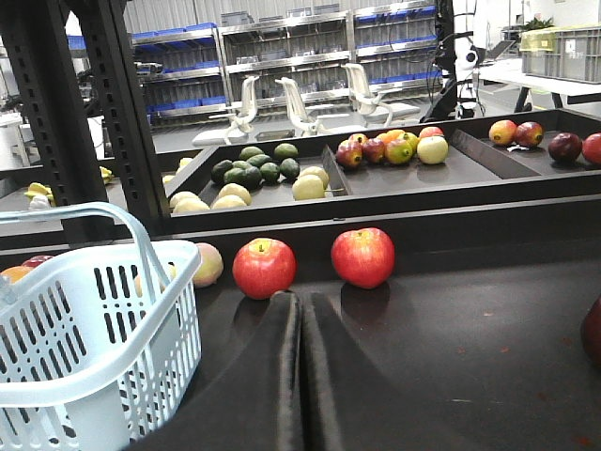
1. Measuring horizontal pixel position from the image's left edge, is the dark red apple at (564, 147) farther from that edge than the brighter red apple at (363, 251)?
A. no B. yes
B. yes
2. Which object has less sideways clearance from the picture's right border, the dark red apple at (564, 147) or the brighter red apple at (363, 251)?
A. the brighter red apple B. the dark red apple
B. the dark red apple
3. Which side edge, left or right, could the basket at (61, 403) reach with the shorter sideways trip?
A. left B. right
A. left
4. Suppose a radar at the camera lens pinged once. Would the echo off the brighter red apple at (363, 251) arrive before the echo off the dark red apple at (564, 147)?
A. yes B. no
A. yes
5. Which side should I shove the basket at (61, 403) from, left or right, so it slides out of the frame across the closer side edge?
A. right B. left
A. right
